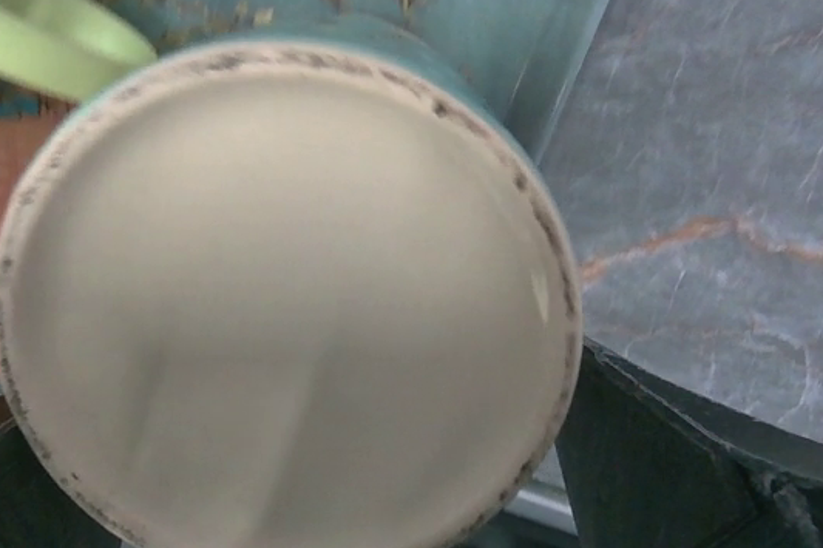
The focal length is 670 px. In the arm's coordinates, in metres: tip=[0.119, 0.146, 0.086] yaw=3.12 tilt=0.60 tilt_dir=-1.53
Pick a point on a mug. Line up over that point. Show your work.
Mug: at (289, 321)
Where the gripper would land: (349, 341)
Error right in the picture ~ -0.005 m
Error up in the picture ~ 0.028 m
Picture right, in the arm's axes = (cos(yaw), sin(yaw)) = (cos(3.12), sin(3.12)) = (-1.000, 0.022)
Picture up, in the arm's axes = (-sin(yaw), cos(yaw)) = (-0.022, -1.000)
Move = error right * picture right + error up * picture up = -0.005 * (-1.000, 0.022) + 0.028 * (-0.022, -1.000) = (0.004, -0.028) m
Target = tip + move = (0.119, 0.146) + (0.004, -0.028) = (0.123, 0.118) m
Distance to move = sqrt(0.004**2 + (-0.028)**2) = 0.028 m
Lined up before moving (within 0.02 m)? 0.028 >= 0.02, so no
